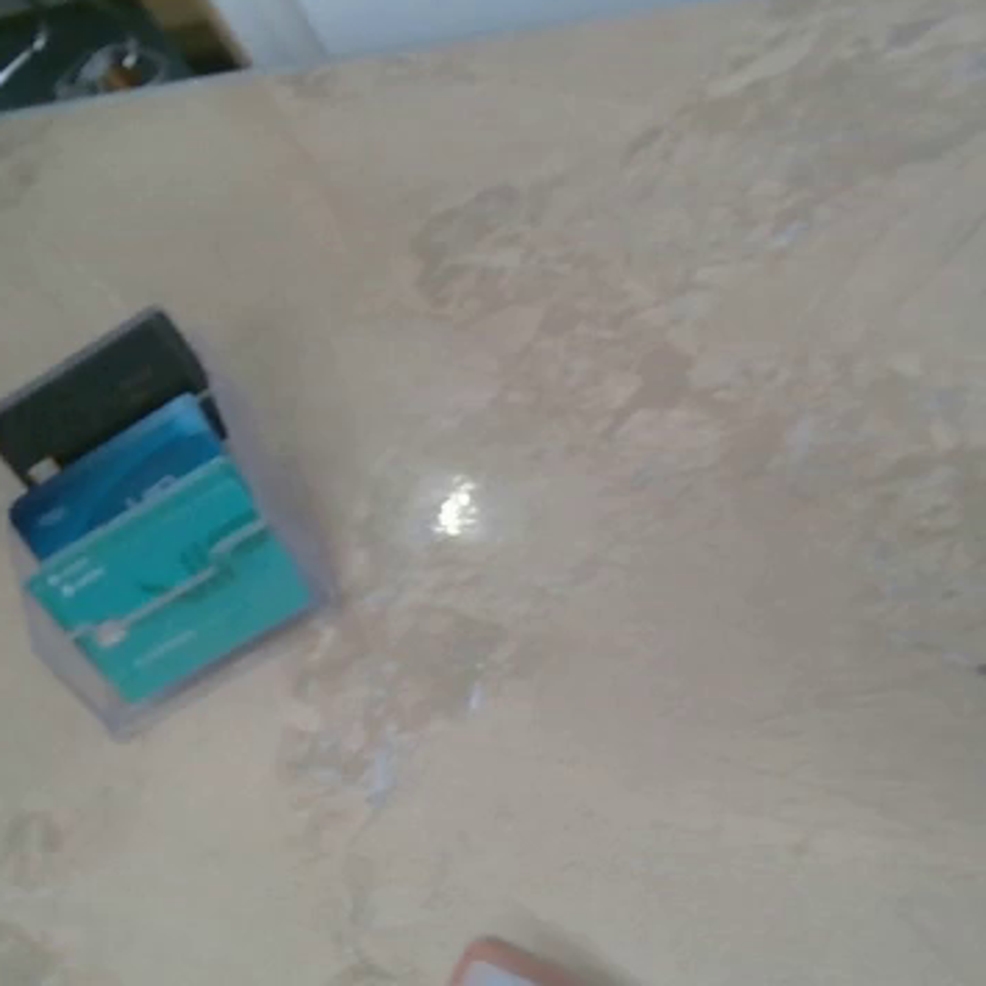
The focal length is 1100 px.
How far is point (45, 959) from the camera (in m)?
0.392
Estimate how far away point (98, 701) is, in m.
0.446
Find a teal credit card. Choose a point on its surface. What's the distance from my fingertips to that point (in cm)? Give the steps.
Where the fingertips would meet: at (476, 974), depth ≈ 9.4 cm
Teal credit card: at (187, 579), depth ≈ 41.3 cm
Forward = object depth − fingertip depth = 41.3 − 9.4 = 31.9 cm
Right of the fingertips ≈ -10.7 cm
Down from the fingertips ≈ -3.4 cm
Distance = √(forward² + right² + down²) = √(31.9² + (-10.7)² + (-3.4)²) = 33.8 cm
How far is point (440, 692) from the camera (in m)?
0.381
